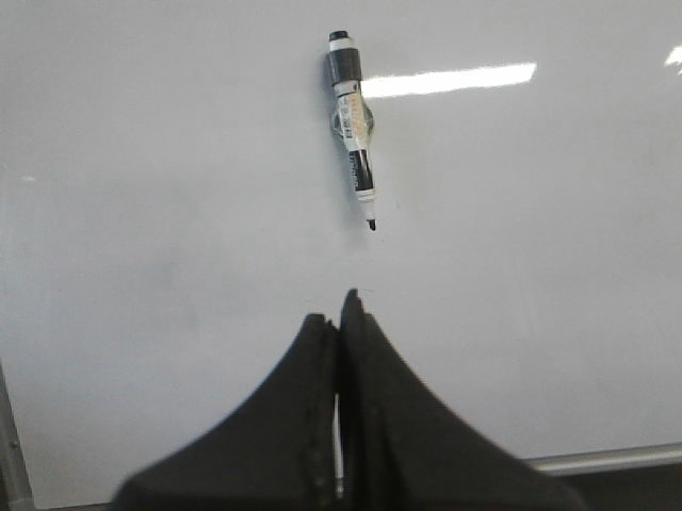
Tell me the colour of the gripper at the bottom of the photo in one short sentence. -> The gripper is black.
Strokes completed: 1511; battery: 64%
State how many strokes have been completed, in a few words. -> 1511 strokes
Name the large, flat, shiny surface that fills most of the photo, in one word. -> Whiteboard
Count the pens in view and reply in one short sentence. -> There is one pen in view.
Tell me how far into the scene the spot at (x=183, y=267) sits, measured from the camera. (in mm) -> Along the camera's viewing axis, the spot at (x=183, y=267) is 400 millimeters out.
